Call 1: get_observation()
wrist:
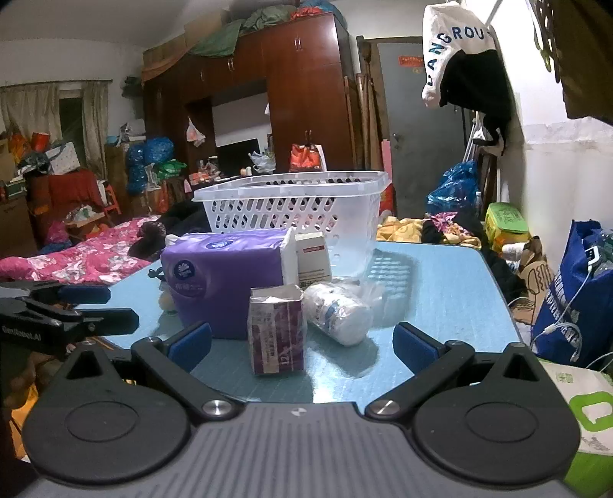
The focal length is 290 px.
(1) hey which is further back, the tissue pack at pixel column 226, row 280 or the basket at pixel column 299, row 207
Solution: The basket
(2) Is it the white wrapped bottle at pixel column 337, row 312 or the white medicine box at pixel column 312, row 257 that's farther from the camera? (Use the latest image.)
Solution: The white medicine box
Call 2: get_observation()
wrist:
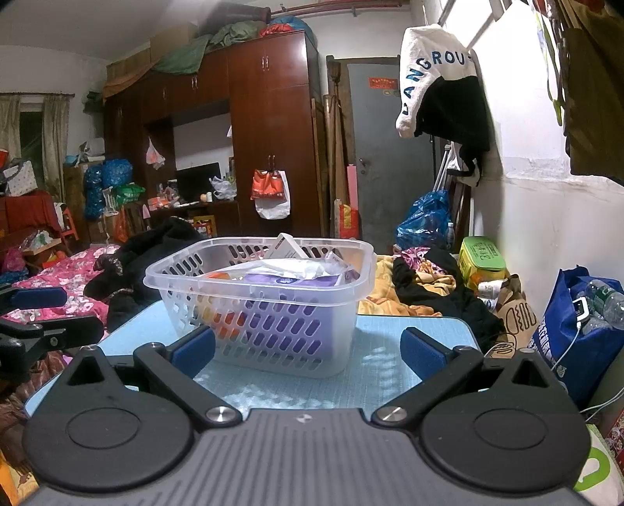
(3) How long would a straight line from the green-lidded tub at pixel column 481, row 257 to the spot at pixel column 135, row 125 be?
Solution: Approx. 136.0 in
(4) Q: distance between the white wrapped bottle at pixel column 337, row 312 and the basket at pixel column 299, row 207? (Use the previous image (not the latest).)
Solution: Approx. 6.5 in
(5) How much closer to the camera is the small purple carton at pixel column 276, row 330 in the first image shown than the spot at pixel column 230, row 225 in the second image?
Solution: 100.3 in
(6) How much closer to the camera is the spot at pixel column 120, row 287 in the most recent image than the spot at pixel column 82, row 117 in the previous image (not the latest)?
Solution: 53.9 in
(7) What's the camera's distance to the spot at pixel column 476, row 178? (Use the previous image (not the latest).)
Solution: Approx. 59.0 in
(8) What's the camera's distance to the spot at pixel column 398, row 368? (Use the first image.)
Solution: Approx. 8.4 in
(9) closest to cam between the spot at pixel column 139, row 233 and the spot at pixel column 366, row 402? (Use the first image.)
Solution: The spot at pixel column 366, row 402
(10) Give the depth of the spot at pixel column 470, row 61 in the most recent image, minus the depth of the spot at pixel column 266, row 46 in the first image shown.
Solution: -47.4 in
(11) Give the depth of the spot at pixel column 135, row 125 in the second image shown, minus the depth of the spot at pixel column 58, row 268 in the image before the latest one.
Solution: 60.6 in
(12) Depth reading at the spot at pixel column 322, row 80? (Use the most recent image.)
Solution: Approx. 100.0 in
